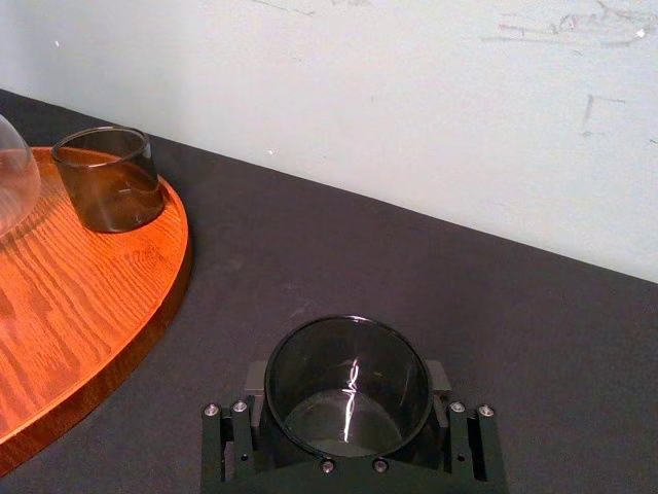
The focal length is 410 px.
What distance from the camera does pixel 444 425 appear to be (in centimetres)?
15.0

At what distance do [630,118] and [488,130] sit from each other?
8.7 centimetres

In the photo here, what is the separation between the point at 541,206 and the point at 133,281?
30.8cm

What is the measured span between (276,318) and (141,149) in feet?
0.54

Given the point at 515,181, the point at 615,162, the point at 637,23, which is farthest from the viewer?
the point at 515,181

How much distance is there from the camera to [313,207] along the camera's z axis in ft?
1.18

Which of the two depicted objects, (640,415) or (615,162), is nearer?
(640,415)

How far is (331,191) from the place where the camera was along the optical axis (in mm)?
381

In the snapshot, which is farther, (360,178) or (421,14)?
(360,178)

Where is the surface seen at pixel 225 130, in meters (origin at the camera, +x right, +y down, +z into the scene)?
(-0.110, -0.128, 0.421)

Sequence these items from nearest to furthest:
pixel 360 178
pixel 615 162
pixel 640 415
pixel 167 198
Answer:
pixel 640 415
pixel 615 162
pixel 167 198
pixel 360 178

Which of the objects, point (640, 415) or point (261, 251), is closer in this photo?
point (640, 415)

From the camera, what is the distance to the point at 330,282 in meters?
0.28

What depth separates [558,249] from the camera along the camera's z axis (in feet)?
1.08

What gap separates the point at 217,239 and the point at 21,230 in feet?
0.50

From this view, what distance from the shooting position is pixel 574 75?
0.858 feet

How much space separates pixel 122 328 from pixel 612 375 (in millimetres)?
289

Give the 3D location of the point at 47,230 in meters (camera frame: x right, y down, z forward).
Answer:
(-0.223, -0.018, 0.315)

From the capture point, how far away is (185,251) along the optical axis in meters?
0.28

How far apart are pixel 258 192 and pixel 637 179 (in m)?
0.30

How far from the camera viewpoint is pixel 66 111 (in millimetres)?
516

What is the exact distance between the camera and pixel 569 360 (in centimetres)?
23.9

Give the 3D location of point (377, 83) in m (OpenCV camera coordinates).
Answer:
(0.037, -0.136, 0.323)
